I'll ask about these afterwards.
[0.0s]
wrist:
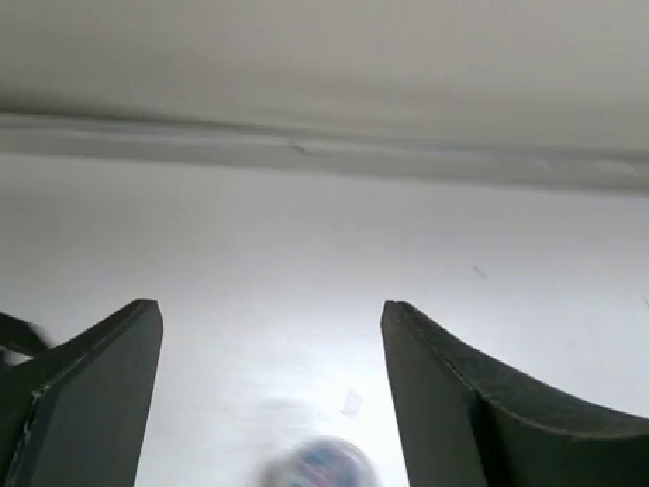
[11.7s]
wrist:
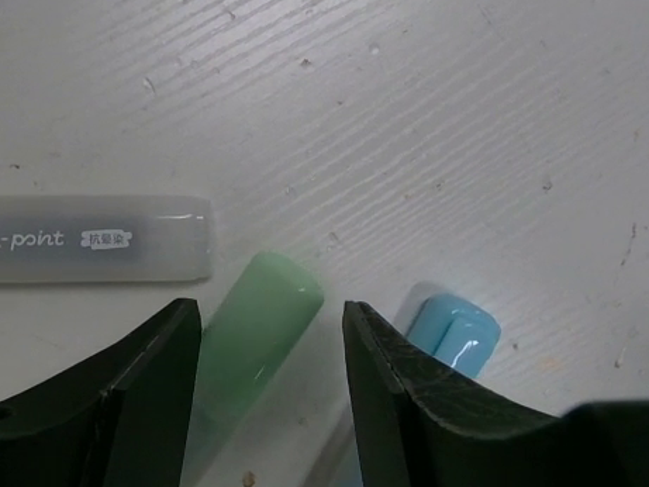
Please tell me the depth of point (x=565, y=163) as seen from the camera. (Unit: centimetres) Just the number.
17.1
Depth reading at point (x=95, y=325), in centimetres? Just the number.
15.4
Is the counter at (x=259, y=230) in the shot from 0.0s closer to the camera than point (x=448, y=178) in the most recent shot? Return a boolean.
False
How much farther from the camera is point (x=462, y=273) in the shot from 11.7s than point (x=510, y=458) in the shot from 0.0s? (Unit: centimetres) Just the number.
10.3
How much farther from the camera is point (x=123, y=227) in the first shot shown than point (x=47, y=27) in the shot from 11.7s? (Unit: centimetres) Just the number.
27.1
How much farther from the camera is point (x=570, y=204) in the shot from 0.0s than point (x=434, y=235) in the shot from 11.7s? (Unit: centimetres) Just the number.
36.8
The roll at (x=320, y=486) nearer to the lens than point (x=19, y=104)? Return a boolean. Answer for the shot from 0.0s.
True
